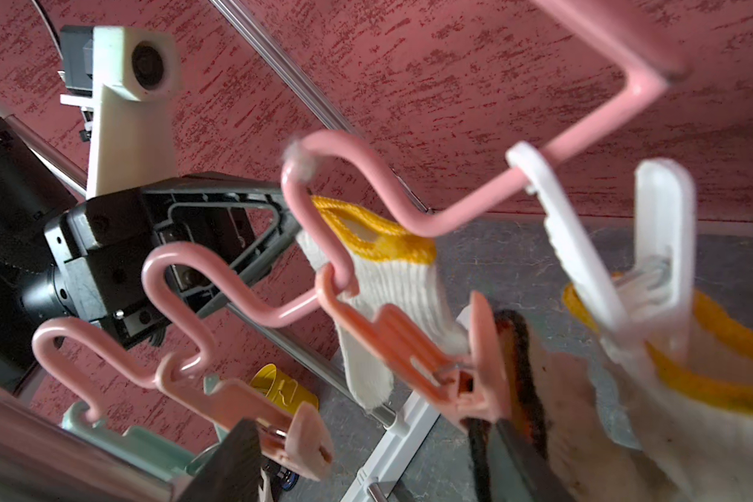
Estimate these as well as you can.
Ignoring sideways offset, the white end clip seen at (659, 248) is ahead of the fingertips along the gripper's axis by 1.0 inches.
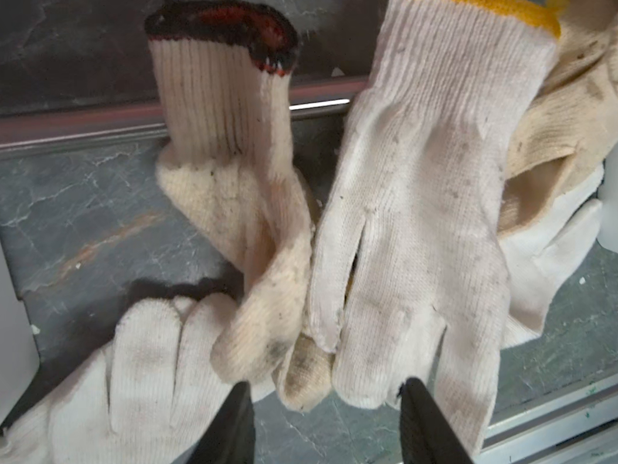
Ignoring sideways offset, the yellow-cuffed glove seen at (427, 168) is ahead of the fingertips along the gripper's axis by 3.4 inches.
